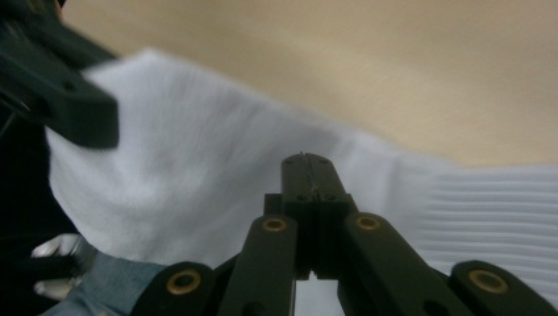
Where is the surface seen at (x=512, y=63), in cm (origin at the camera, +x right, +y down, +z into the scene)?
(10.5, -4.2, 12.7)

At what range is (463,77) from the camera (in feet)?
0.443

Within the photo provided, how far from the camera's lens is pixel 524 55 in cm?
12.5

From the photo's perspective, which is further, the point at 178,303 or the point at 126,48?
the point at 126,48

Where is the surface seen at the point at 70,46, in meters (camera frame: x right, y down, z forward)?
(-0.090, -0.048, 0.123)

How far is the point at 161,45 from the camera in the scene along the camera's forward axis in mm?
248

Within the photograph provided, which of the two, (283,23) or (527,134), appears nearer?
(527,134)

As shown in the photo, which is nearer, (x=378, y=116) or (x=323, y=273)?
(x=323, y=273)

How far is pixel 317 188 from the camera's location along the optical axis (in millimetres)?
76

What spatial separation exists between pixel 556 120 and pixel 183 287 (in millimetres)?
151

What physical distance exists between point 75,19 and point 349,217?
413 mm

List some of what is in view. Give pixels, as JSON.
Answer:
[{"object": "sock", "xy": [199, 178]}]

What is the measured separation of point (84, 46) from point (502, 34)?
0.620 feet

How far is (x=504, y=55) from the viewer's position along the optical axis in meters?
0.129

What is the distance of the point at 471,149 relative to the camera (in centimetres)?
12.9

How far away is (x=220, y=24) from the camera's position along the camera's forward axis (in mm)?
219

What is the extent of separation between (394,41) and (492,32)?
1.71 inches

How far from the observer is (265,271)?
0.053m
